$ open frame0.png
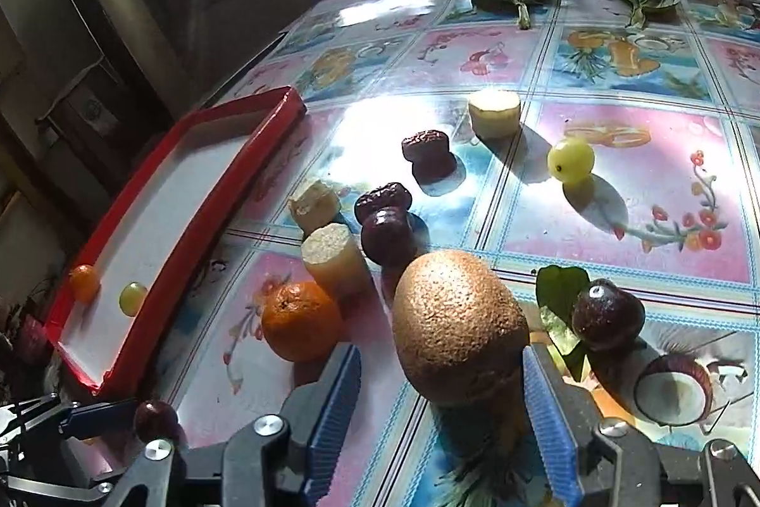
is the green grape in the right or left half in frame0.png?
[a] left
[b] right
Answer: [b]
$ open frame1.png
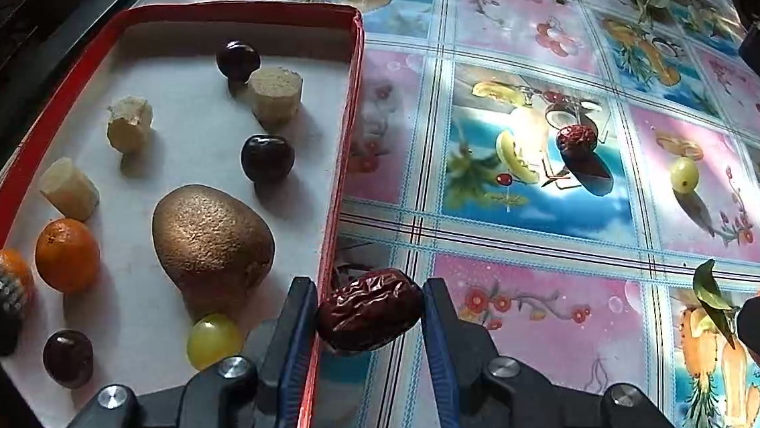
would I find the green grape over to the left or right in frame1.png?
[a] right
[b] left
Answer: [b]
